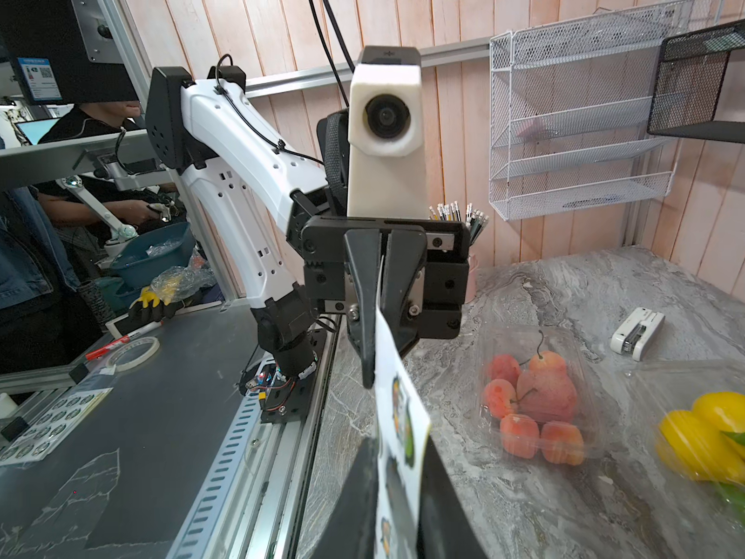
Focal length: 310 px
Per the wrist feed, pointing the jaws at the sheet near 401,411 needs a move up.
